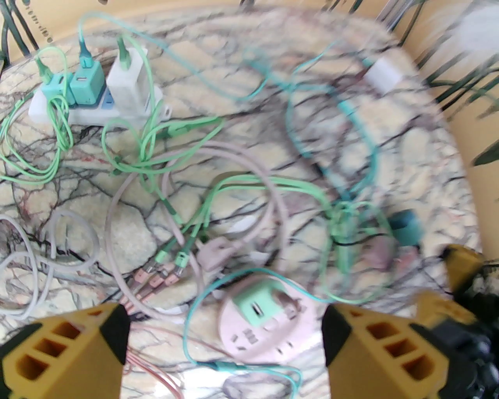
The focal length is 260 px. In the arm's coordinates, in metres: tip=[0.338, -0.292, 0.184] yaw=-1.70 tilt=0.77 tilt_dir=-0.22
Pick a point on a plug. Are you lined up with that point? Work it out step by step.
Plug: pixel (258, 306)
Spot straight below the gripper: (197, 284)
Error right in the image ~ 0.044 m
Error up in the image ~ -0.014 m
Image right, in the arm's axes = (cos(yaw), sin(yaw)) = (cos(-1.70), sin(-1.70)) = (-0.129, -0.992)
Image up, in the arm's axes = (-sin(yaw), cos(yaw)) = (0.992, -0.129)
Move = error right * image right + error up * image up = 0.044 * (-0.129, -0.992) + (-0.014) * (0.992, -0.129) = (-0.020, -0.042) m
New position = tip + move = (0.338, -0.292) + (-0.020, -0.042) = (0.318, -0.334) m
Distance to move = sqrt((-0.020)**2 + (-0.042)**2) = 0.047 m
Lined up (within 0.02 m)? 0.047 >= 0.02, so no
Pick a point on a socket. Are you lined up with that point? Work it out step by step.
Socket: pixel (273, 335)
Spot straight below the gripper: (197, 284)
Error right in the image ~ 0.073 m
Error up in the image ~ -0.054 m
Image right, in the arm's axes = (cos(yaw), sin(yaw)) = (cos(-1.70), sin(-1.70)) = (-0.129, -0.992)
Image up, in the arm's axes = (-sin(yaw), cos(yaw)) = (0.992, -0.129)
Move = error right * image right + error up * image up = 0.073 * (-0.129, -0.992) + (-0.054) * (0.992, -0.129) = (-0.063, -0.065) m
New position = tip + move = (0.338, -0.292) + (-0.063, -0.065) = (0.275, -0.357) m
Distance to move = sqrt((-0.063)**2 + (-0.065)**2) = 0.091 m
Lined up (within 0.02 m)? 0.091 >= 0.02, so no
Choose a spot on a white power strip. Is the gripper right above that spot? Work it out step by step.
White power strip: pixel (101, 107)
Spot straight below the gripper: (197, 284)
Error right in the image ~ -0.119 m
Error up in the image ~ 0.187 m
Image right, in the arm's axes = (cos(yaw), sin(yaw)) = (cos(-1.70), sin(-1.70)) = (-0.129, -0.992)
Image up, in the arm's axes = (-sin(yaw), cos(yaw)) = (0.992, -0.129)
Move = error right * image right + error up * image up = -0.119 * (-0.129, -0.992) + 0.187 * (0.992, -0.129) = (0.201, 0.094) m
New position = tip + move = (0.338, -0.292) + (0.201, 0.094) = (0.539, -0.198) m
Distance to move = sqrt(0.201**2 + 0.094**2) = 0.222 m
Lined up (within 0.02 m)? 0.222 >= 0.02, so no
